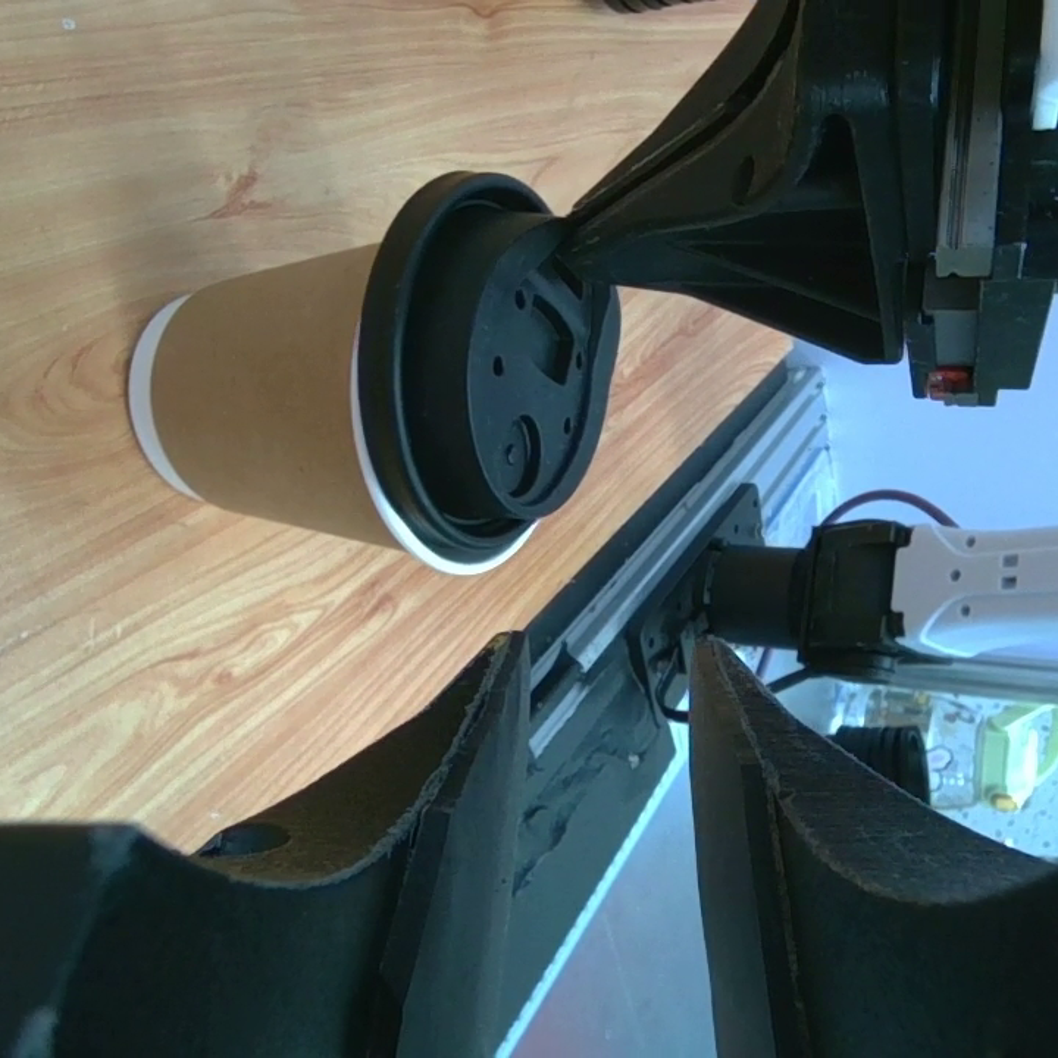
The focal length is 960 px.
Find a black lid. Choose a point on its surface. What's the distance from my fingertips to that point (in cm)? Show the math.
Where the fingertips would meet: pixel (608, 660), depth ≈ 14.9 cm
Black lid: pixel (485, 328), depth ≈ 20.1 cm
Forward = object depth − fingertip depth = 20.1 − 14.9 = 5.2 cm
Right of the fingertips ≈ -2.6 cm
Down from the fingertips ≈ -6.3 cm
Straight-line distance = √(forward² + right² + down²) = √(5.2² + (-2.6)² + (-6.3)²) = 8.6 cm
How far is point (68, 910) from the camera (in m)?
0.031
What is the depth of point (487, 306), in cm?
20.1
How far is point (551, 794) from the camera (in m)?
0.456
